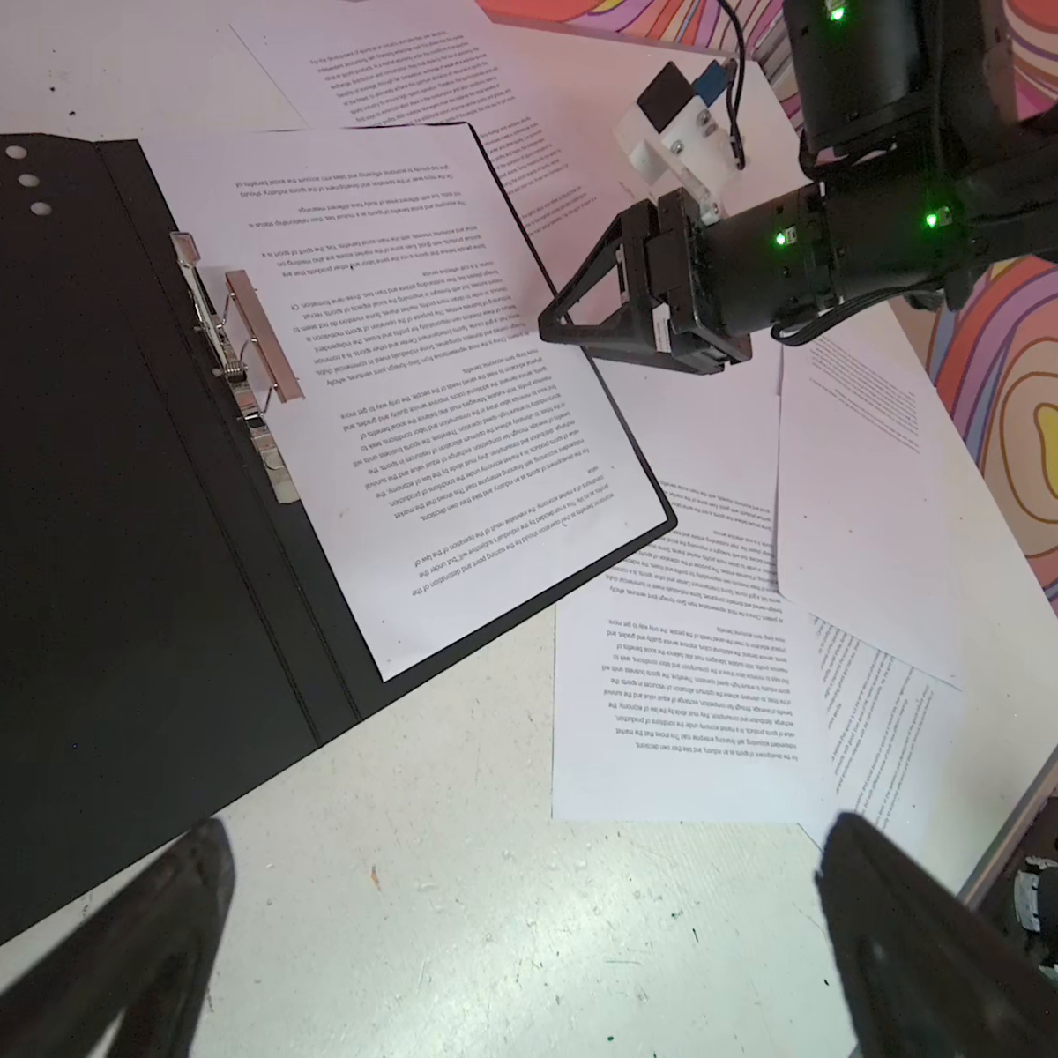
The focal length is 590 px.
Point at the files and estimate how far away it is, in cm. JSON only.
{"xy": [449, 393], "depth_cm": 35.0}
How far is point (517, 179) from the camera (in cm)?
43.4
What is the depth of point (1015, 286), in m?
0.583
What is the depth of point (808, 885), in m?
0.354
